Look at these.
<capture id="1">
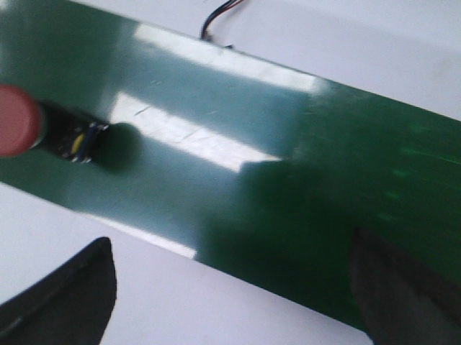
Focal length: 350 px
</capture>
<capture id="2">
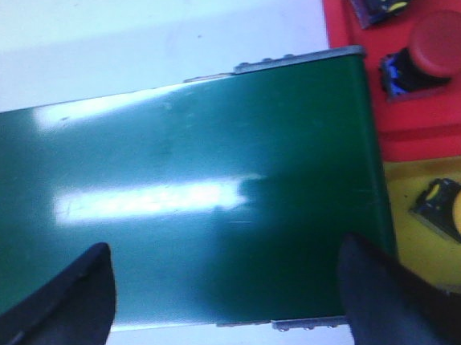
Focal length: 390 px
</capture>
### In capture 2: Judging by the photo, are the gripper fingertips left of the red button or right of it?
Left

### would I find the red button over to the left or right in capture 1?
Left

